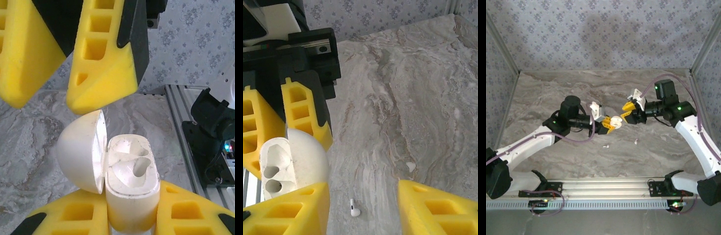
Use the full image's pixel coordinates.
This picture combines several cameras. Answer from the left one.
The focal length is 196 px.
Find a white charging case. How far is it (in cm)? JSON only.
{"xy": [132, 185], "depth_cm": 6.6}
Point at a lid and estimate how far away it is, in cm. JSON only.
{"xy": [82, 152], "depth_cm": 6.5}
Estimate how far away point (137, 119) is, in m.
0.543
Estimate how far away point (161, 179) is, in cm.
40.2
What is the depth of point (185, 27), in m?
0.596
